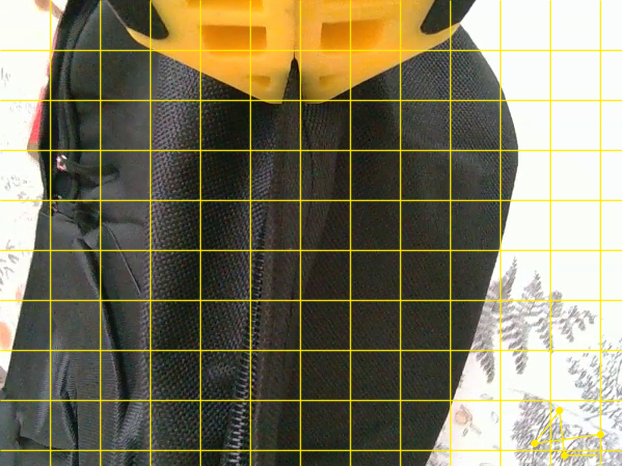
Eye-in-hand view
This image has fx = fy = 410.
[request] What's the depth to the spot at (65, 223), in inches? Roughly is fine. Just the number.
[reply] 13
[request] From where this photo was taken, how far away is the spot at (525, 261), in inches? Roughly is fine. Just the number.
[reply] 9
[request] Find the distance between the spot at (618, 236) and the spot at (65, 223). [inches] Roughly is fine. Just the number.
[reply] 15
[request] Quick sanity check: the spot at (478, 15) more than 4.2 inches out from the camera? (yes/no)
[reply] yes
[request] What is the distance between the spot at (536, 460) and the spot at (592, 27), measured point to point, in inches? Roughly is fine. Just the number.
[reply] 10
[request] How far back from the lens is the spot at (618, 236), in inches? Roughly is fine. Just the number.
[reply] 8
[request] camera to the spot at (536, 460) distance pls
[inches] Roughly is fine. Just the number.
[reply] 9
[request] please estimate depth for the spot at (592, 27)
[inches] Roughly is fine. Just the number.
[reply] 8
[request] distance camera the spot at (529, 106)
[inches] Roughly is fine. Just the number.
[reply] 9
